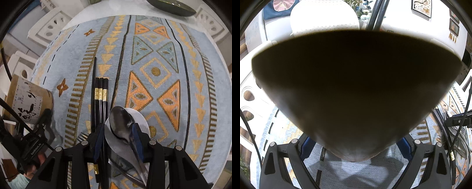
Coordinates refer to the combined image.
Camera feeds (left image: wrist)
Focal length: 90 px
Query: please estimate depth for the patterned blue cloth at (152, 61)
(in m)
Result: about 0.144 m
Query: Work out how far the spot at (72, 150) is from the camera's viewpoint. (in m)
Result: about 0.066 m
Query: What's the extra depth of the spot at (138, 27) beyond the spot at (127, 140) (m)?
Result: about 0.067 m
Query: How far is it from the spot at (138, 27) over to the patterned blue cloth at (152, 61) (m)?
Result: about 0.141 m
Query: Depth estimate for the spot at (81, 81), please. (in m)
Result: about 0.166 m
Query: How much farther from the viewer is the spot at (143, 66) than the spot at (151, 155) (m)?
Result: about 0.084 m
